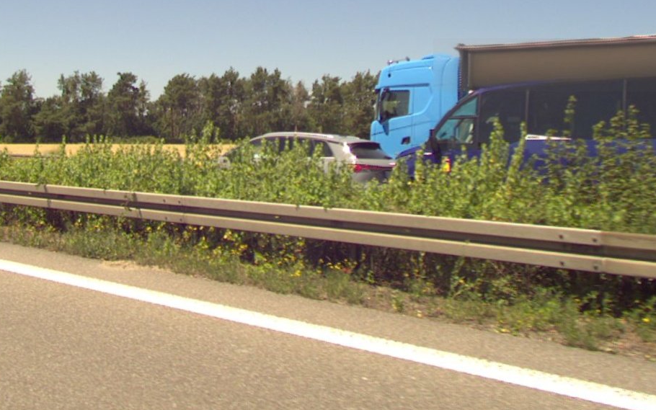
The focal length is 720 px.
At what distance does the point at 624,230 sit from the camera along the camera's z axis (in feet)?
18.3

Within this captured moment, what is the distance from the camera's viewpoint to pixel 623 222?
5.92m

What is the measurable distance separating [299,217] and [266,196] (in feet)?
1.70

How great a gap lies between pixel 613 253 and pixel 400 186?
2.76m

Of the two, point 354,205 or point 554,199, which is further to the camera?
point 354,205

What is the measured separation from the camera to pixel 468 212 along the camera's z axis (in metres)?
6.48

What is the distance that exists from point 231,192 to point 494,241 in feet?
9.00

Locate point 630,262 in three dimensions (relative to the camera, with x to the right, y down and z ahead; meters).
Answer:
(2.04, 0.36, 5.64)

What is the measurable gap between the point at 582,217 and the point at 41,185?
6.17 m

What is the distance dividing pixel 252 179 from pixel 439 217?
298cm

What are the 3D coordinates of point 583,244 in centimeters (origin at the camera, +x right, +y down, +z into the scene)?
(180, 25, 582)

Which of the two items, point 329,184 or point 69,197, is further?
point 69,197

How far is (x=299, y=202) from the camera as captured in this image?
7611mm

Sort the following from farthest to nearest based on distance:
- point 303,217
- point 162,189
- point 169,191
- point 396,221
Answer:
1. point 162,189
2. point 169,191
3. point 303,217
4. point 396,221

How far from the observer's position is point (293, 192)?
7.67 m

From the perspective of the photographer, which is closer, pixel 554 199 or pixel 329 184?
pixel 554 199

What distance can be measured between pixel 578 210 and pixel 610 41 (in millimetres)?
13261

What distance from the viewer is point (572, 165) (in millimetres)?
7000

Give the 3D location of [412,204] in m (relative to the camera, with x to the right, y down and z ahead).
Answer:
(0.78, -0.02, 7.35)

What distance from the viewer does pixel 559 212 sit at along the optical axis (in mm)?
6009

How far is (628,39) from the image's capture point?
1757 centimetres

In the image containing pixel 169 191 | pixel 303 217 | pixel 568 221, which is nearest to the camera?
pixel 568 221

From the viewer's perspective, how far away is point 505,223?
5.96 metres
